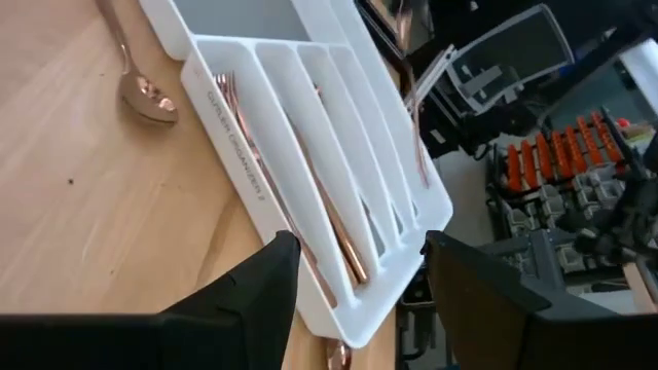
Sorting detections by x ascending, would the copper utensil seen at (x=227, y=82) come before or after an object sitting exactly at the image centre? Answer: Before
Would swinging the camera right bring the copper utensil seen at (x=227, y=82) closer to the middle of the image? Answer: No
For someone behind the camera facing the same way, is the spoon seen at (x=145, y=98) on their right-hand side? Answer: No
